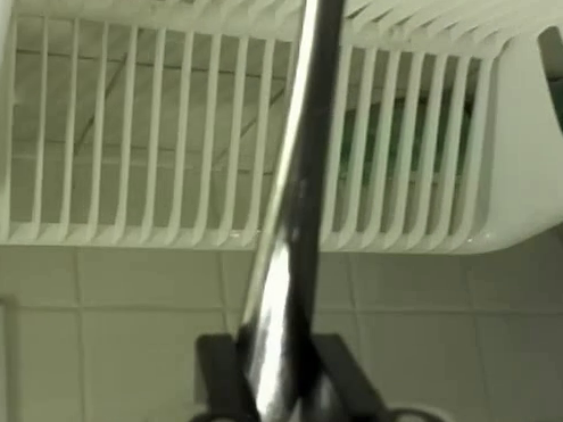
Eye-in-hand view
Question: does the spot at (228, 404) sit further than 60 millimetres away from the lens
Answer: Yes

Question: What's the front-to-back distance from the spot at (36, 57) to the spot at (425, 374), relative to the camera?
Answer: About 255 millimetres

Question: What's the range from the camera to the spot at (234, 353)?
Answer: About 154 millimetres

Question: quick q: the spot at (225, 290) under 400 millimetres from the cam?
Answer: No

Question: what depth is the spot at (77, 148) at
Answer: About 424 millimetres

